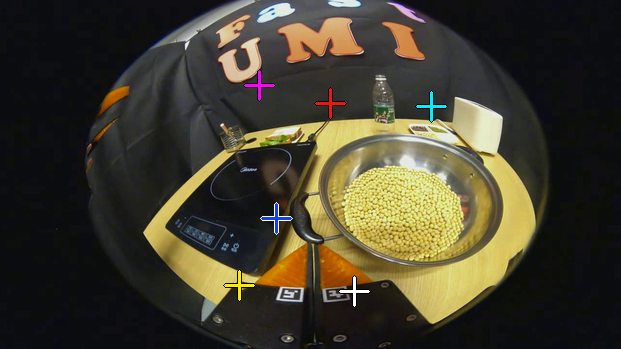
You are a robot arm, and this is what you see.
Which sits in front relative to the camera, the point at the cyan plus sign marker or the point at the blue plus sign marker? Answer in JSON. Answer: {"result": "point at the blue plus sign marker"}
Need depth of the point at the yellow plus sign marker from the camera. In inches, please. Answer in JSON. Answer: {"result_in": 2.5}
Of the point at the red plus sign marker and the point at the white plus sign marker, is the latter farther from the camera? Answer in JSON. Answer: {"result": false}
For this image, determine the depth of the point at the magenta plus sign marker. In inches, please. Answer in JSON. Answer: {"result_in": 26.0}
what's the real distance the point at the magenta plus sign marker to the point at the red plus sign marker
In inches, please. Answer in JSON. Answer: {"result_in": 15.5}
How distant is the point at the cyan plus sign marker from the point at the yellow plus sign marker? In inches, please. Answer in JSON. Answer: {"result_in": 35.3}
